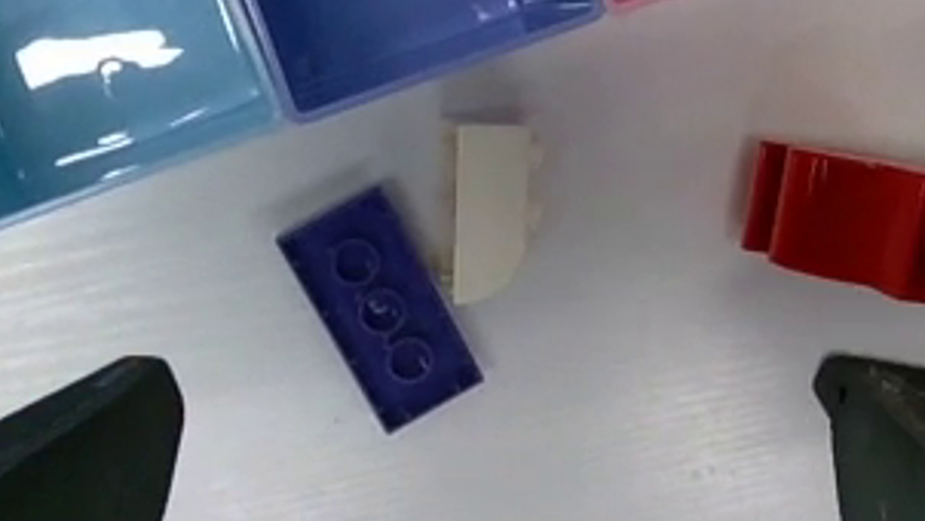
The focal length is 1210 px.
Scanning upward from the bottom edge of the image, which of the whitish lego at pixel (491, 206) or the dark blue lego at pixel (381, 308) do you hit first?
(A) the dark blue lego (B) the whitish lego
A
In image coordinates where y increases downward, which object has the smaller y value: the whitish lego at pixel (491, 206) or the dark blue lego at pixel (381, 308)?
(A) the whitish lego (B) the dark blue lego
A
